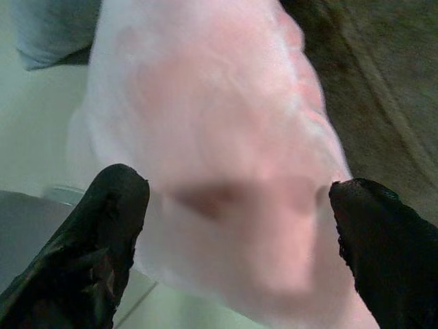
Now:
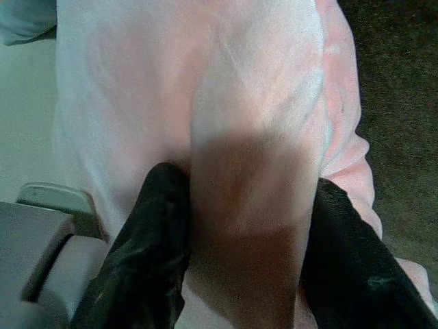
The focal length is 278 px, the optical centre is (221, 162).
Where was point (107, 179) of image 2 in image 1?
hidden
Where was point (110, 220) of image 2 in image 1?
hidden
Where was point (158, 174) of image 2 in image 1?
on the gripper
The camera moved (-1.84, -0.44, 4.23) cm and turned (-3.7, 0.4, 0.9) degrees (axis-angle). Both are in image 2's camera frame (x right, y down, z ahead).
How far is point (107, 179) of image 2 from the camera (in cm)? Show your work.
Same point in image 1: hidden, so can't triangulate
Depth ~ 11.7 cm
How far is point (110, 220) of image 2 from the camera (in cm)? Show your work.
Same point in image 1: hidden, so can't triangulate
Depth ~ 12.1 cm
